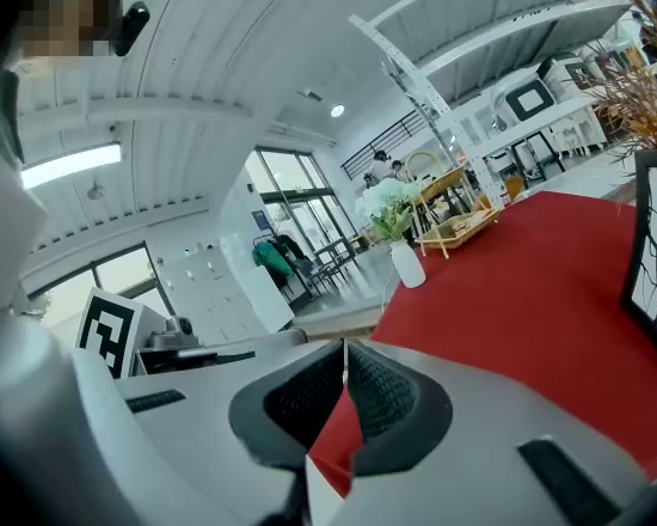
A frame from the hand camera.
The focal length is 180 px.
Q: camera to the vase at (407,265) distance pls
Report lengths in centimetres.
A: 42.6 cm
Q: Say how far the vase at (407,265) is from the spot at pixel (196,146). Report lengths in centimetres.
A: 264.7 cm
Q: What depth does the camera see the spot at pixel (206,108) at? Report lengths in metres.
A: 1.247 m
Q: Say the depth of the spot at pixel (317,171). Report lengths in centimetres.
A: 566.4 cm
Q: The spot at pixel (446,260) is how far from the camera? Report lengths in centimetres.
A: 45.9 cm
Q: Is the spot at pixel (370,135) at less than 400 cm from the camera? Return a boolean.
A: false
